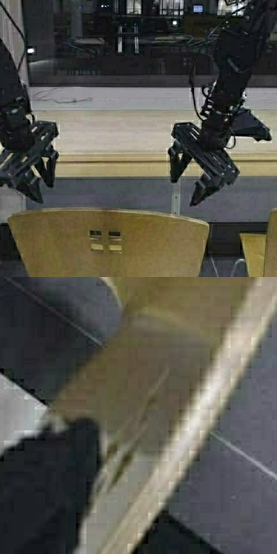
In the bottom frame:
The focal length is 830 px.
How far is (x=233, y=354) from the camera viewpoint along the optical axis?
0.745ft

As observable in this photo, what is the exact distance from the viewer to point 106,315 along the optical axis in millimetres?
1204

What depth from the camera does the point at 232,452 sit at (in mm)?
1222

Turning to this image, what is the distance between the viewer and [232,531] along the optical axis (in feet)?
4.287

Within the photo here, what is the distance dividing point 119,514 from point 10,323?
938mm

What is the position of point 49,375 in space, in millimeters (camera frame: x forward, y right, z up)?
(1146, -118, 54)

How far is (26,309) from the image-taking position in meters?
1.210

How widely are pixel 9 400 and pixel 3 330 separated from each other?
0.405ft

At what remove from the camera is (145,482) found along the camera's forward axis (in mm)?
257

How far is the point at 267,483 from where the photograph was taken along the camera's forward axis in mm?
1226

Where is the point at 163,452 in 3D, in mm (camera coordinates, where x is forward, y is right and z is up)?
(249, 7, -11)

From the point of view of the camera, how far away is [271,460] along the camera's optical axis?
1.201m

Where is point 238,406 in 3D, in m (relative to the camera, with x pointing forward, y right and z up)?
(1.181, 0.142, 0.013)

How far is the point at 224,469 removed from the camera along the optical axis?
1256 millimetres
